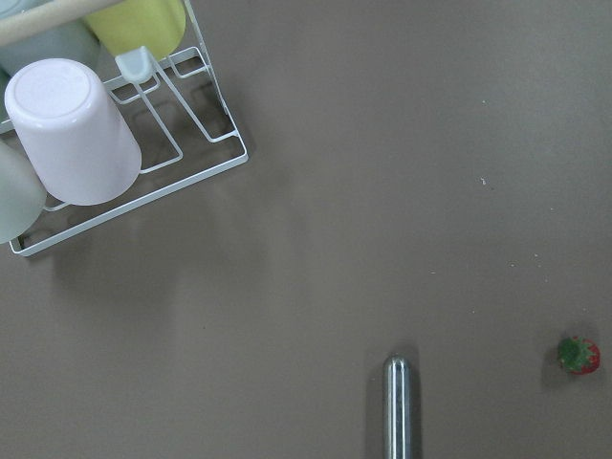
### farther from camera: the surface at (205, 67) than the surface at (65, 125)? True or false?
True.

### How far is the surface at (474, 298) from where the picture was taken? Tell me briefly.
Maybe 407 mm.

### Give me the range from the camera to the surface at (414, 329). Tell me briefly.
Roughly 399 mm from the viewpoint.

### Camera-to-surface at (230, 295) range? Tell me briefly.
Approximately 404 mm.

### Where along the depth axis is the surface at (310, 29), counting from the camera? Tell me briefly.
Around 475 mm.

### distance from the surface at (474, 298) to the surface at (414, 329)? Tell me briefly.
Approximately 63 mm.

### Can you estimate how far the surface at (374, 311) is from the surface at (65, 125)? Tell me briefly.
282 mm

